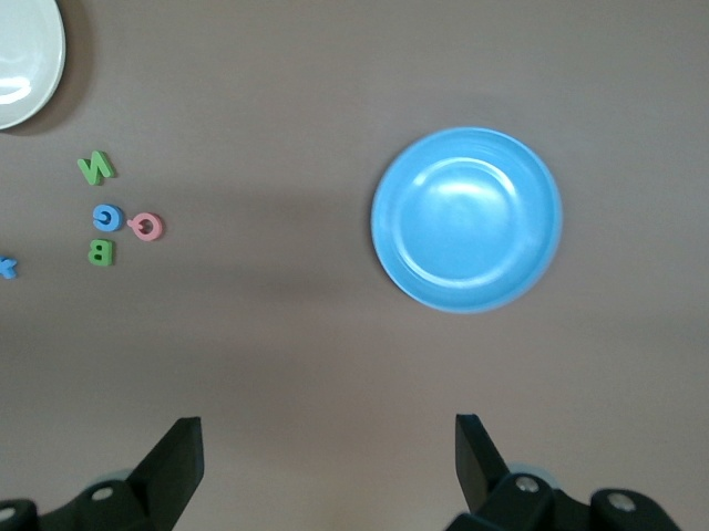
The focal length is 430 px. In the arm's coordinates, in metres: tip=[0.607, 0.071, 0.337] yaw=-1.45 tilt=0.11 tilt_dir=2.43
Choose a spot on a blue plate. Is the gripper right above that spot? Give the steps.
Blue plate: pixel (466, 209)
Going straight down, the gripper lands at: (367, 263)
Error right in the picture: about 0.110 m
Error up in the picture: about 0.062 m
Picture right, in the arm's axes = (cos(yaw), sin(yaw)) = (cos(-1.45), sin(-1.45)) = (0.121, -0.993)
Picture up, in the arm's axes = (-sin(yaw), cos(yaw)) = (0.993, 0.121)
Move = error right * picture right + error up * picture up = 0.110 * (0.121, -0.993) + 0.062 * (0.993, 0.121) = (0.075, -0.102) m
Target = tip + move = (0.607, 0.071) + (0.075, -0.102) = (0.682, -0.031) m
Distance to move = sqrt(0.075^2 + (-0.102)^2) = 0.127 m
Lined up (within 0.02 m)? 0.127 >= 0.02, so no
